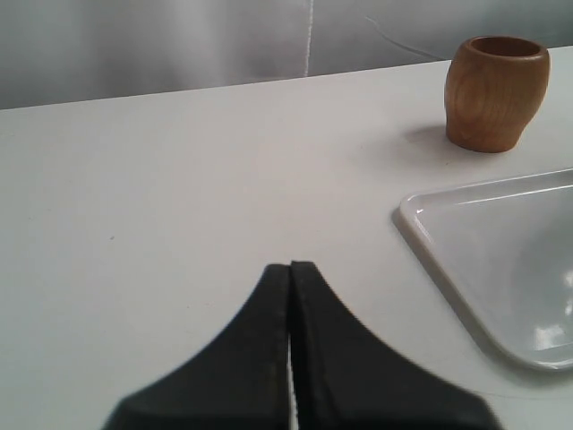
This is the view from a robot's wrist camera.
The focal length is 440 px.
The mortar at (496, 92): does the gripper go up or down in its camera picture to point straight at it? Answer: up
what sideways move puts the gripper in line with the mortar at (496, 92) (cm)? Count left as positive. Answer: -19.2
How much does the wrist need to advance for the fingertips to be even with the mortar at (496, 92) (cm)? Answer: 31.4
